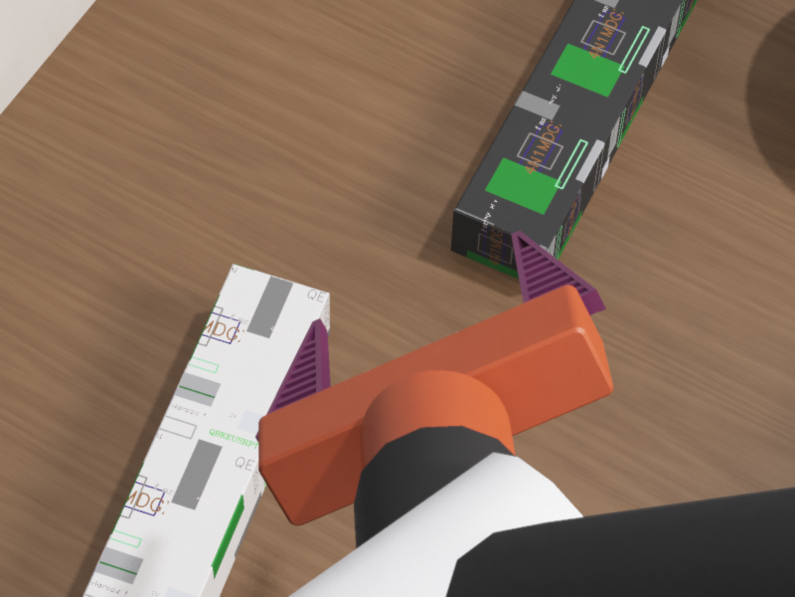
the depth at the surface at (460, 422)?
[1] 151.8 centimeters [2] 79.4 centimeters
2
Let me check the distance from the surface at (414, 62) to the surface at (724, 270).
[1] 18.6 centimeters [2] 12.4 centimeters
1
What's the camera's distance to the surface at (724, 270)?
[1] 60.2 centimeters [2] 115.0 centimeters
2
